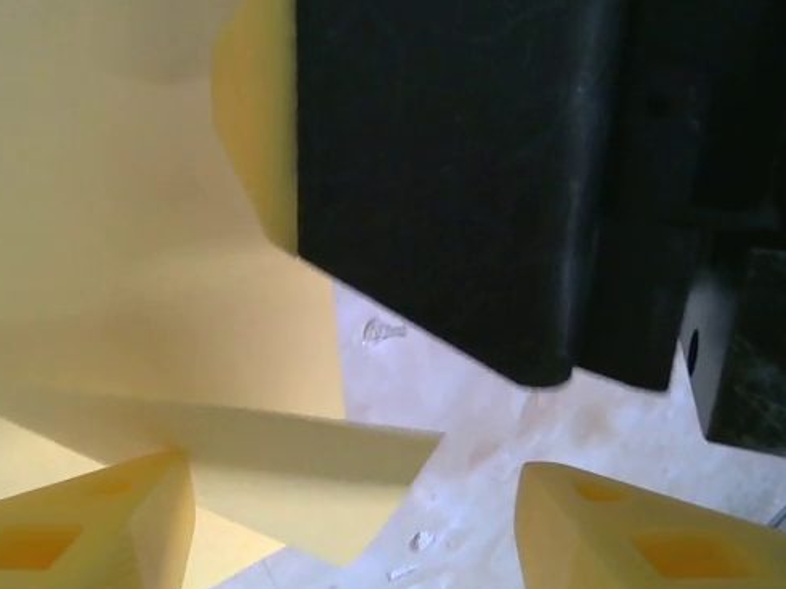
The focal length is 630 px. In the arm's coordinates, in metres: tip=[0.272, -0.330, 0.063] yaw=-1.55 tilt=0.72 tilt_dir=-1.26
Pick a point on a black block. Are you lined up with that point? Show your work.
Black block: pixel (491, 108)
Where the gripper would land if lowered straight down: (206, 378)
Error right in the picture ≈ -0.008 m, after correcting for the viewing angle (in raw pixels, the point is right of the landing spot)
Error up in the picture ≈ 0.055 m
Picture right, in the arm's axes = (cos(yaw), sin(yaw)) = (cos(-1.55), sin(-1.55)) = (0.021, -1.000)
Picture up, in the arm's axes = (-sin(yaw), cos(yaw)) = (1.000, 0.021)
Move = error right · picture right + error up · picture up = -0.008 · (0.021, -1.000) + 0.055 · (1.000, 0.021) = (0.055, 0.009) m
New position = tip + move = (0.272, -0.330) + (0.055, 0.009) = (0.327, -0.321) m
Distance to move = √(0.055² + 0.009²) = 0.056 m
Lined up (within 0.02 m)? 0.056 ≥ 0.02, so no
